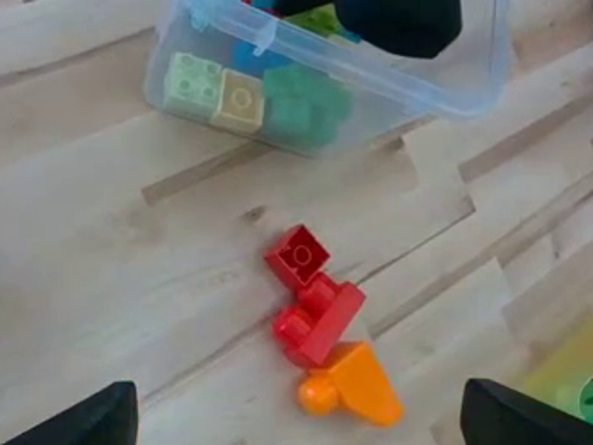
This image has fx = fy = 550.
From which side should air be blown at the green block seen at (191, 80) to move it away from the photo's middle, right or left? right
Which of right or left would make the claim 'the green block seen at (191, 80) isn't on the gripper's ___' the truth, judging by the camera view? right
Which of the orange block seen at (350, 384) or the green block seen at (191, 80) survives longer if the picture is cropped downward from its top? the orange block
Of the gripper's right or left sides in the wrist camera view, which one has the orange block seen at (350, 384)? right
